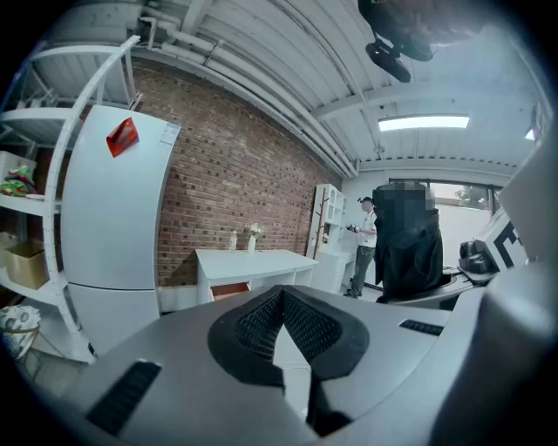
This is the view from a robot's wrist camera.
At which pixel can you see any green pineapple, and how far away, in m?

The camera can't see the green pineapple from here.

